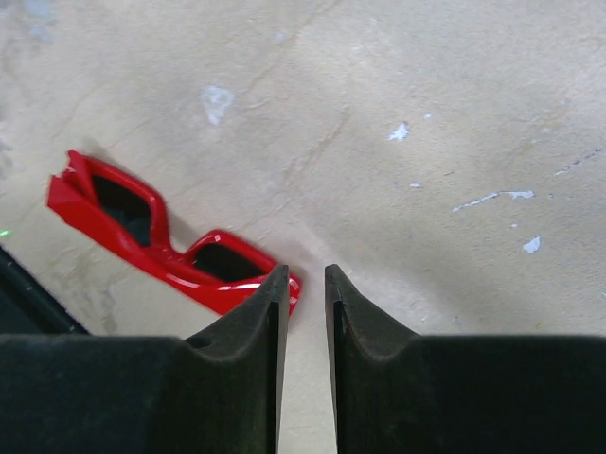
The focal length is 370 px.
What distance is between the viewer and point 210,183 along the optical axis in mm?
187

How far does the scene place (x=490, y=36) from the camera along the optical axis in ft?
0.442

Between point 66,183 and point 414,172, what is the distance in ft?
0.588

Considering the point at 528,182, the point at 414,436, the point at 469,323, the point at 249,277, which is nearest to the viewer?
the point at 414,436

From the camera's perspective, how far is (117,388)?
3.2 cm

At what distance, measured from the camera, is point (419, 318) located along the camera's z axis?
0.174m

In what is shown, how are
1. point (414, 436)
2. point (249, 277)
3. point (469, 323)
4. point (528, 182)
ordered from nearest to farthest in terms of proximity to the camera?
1. point (414, 436)
2. point (528, 182)
3. point (469, 323)
4. point (249, 277)

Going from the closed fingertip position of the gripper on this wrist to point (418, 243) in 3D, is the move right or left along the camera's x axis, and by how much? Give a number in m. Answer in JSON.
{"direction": "right", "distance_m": 0.049}

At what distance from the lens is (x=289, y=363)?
0.204 metres

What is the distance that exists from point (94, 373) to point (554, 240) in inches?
6.50

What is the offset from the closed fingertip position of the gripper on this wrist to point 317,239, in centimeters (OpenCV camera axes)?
(0.5, -1.2, 2.9)

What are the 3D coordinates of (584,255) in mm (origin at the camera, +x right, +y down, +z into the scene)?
(110, 9, 146)

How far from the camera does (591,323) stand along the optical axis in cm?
15.3

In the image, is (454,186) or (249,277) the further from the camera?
(249,277)

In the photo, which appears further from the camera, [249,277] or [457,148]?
[249,277]

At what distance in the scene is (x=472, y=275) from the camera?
16.2cm

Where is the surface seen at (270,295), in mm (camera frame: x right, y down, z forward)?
(-11, 18, 107)

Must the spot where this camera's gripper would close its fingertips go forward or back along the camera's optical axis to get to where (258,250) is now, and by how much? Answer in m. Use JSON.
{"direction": "forward", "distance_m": 0.038}

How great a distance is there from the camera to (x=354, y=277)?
17.8 cm

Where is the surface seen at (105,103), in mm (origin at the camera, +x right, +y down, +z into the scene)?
(-106, -67, 191)

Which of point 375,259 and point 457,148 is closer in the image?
point 457,148

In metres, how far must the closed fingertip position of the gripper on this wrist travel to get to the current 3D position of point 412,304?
0.058

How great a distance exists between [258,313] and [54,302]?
222mm

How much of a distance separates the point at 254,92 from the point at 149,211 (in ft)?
0.281

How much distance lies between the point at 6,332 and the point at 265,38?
26.1 centimetres

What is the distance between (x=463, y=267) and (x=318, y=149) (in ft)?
0.268

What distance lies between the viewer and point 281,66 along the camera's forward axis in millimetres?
160
